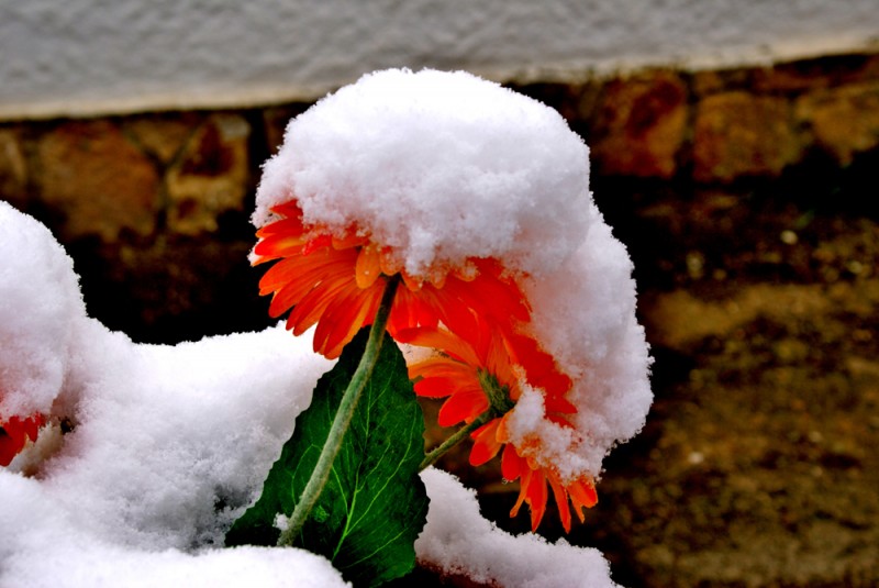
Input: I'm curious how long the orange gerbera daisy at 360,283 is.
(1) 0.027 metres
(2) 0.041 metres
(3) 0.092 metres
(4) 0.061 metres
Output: (3) 0.092 metres
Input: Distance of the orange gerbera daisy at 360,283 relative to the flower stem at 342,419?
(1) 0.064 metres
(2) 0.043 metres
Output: (2) 0.043 metres
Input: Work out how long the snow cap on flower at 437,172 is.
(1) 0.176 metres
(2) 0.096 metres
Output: (2) 0.096 metres
